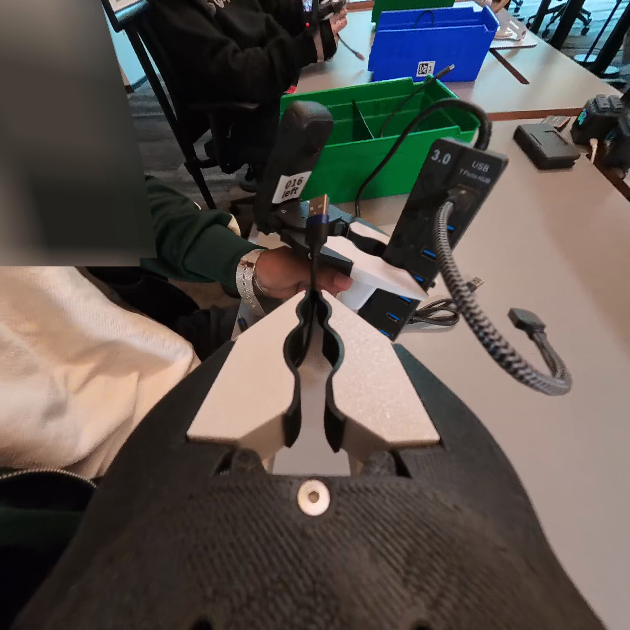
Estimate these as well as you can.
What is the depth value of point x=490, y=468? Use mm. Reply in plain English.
The range from the camera to point x=490, y=468 is 58mm.
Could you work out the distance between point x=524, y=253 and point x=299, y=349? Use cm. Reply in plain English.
Point x=299, y=349 lies at a distance from point x=524, y=253 of about 41.0cm.
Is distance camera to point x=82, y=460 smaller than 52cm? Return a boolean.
True
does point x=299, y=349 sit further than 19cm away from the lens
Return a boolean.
False
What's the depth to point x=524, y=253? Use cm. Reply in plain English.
Relative to the camera, point x=524, y=253 sits at a depth of 37.0cm.
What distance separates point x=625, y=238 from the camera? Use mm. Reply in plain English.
Point x=625, y=238 lies at roughly 369mm from the camera.
